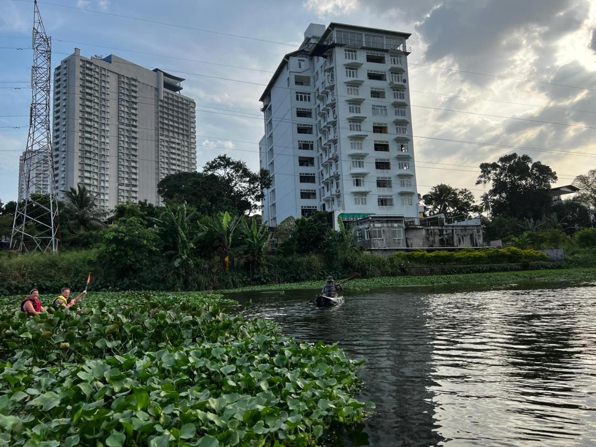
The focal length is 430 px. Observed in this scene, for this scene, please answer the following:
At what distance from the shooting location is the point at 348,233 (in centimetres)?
3928

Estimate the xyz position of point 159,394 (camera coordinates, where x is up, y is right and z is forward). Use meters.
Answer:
(-1.83, -1.48, 4.61)

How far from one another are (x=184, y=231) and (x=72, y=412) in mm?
27873

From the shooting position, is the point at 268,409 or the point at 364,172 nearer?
the point at 268,409

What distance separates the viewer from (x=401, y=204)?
201 ft

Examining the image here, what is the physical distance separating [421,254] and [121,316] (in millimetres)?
37501

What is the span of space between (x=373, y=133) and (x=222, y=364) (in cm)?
5915

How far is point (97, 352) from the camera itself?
25.1 ft

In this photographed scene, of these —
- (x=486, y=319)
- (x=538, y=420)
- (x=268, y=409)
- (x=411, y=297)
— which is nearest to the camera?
(x=268, y=409)

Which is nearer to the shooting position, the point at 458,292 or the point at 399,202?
the point at 458,292

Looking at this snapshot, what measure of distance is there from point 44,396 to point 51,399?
73 mm

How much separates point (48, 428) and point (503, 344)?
9084 millimetres

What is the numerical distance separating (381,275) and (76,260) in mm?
24505

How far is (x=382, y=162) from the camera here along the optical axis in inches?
2431

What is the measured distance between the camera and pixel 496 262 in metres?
42.2

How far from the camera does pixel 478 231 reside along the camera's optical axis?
51.3 meters

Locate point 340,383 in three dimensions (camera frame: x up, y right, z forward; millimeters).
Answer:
(-2322, 617, 6223)

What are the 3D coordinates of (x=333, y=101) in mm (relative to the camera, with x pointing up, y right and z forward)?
(17563, 5052, 61781)

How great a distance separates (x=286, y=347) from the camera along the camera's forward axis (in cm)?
757

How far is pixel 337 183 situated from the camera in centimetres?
6038

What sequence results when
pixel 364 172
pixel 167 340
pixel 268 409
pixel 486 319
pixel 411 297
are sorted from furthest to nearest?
pixel 364 172 → pixel 411 297 → pixel 486 319 → pixel 167 340 → pixel 268 409

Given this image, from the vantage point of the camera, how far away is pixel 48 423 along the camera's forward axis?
397cm
